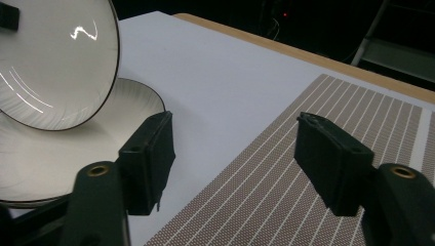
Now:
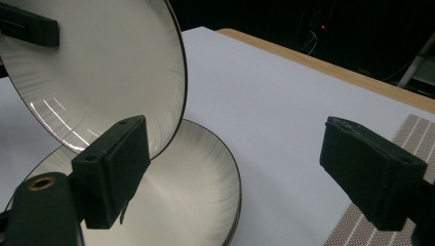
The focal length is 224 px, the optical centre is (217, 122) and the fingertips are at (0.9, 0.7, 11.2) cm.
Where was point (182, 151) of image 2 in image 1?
[125, 104]
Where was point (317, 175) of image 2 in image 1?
[247, 125]
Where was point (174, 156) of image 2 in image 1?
[119, 109]
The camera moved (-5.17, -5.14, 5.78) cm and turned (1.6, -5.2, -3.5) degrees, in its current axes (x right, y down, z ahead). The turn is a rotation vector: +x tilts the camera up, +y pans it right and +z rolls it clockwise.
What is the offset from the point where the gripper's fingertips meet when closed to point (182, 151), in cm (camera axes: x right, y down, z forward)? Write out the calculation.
In image 1: (125, 104)
Lens distortion: small
Corrected for the turn = (125, 104) rotated by (-1.6, 5.2, 3.5) degrees = (149, 106)
Disparity in y = 106 - 151 = -45 px
Pixels from centre = 106 - 122 = -16 px
Depth = (focal length · move down - pixels from centre · move ahead) / disparity = (224 · (-5.14) - (-16) · 5.78) / (-45) = (-1151.36 - (-92.48)) / (-45) = -1058.88 / (-45) = 23.5 cm
Right of the camera = (x - centre x) · depth / focal length = (182 - 217) · 23.5 / 224 = -3.7 cm
Down from the camera = (y - centre y) · depth / focal length = (151 - 122) · 23.5 / 224 = 3.0 cm
Offset = (right, down, depth) - fingertips = (-3.7, 3.0, 23.5) - (0.9, 0.7, 11.2) = (-4.6, 2.3, 12.3) cm
Between the fingers? no
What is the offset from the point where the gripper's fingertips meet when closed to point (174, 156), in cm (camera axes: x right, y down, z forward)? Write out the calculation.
In image 1: (119, 109)
Lens distortion: small
Corrected for the turn = (119, 109) rotated by (-1.6, 5.2, 3.5) degrees = (143, 110)
Disparity in y = 110 - 156 = -46 px
Pixels from centre = 110 - 122 = -12 px
Depth = (focal length · move down - pixels from centre · move ahead) / disparity = (224 · (-5.14) - (-12) · 5.78) / (-46) = (-1151.36 - (-69.36)) / (-46) = -1082 / (-46) = 23.5 cm
Right of the camera = (x - centre x) · depth / focal length = (174 - 217) · 23.5 / 224 = -4.5 cm
Down from the camera = (y - centre y) · depth / focal length = (156 - 122) · 23.5 / 224 = 3.6 cm
Offset = (right, down, depth) - fingertips = (-4.5, 3.6, 23.5) - (0.9, 0.7, 11.2) = (-5.4, 2.9, 12.3) cm
Between the fingers? no
